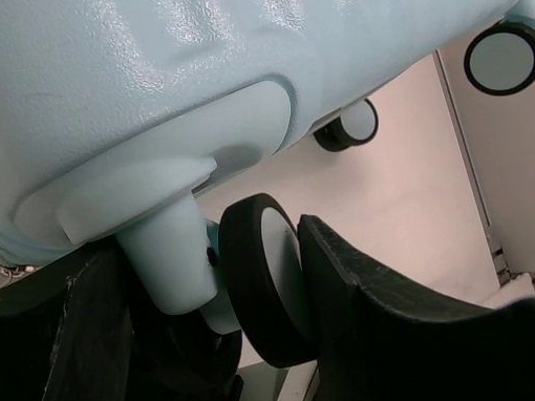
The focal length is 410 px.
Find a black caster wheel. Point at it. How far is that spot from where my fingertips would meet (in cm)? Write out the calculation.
Where the fingertips would meet: pixel (227, 223), depth: about 14.9 cm
Black caster wheel: pixel (266, 278), depth: about 12.1 cm
Forward = object depth - fingertip depth = 12.1 - 14.9 = -2.8 cm
Right of the fingertips: about 1.3 cm
Down from the fingertips: about 1.3 cm
Distance = sqrt(forward^2 + right^2 + down^2) = sqrt((-2.8)^2 + 1.3^2 + 1.3^2) = 3.3 cm
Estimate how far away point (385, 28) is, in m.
0.162
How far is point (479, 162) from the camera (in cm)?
66.6
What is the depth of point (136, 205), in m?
0.108
